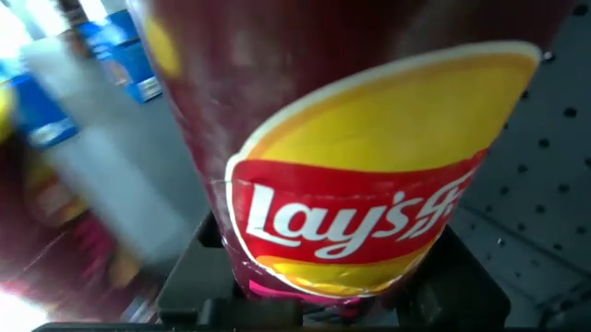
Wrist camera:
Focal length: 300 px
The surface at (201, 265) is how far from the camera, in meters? 0.080 meters
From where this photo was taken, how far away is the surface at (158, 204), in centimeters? 34.6 centimeters
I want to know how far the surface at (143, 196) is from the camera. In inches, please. 13.8 inches
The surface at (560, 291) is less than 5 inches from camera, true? no
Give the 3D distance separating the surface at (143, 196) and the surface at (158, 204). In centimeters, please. 2.3 centimeters
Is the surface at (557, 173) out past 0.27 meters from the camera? no
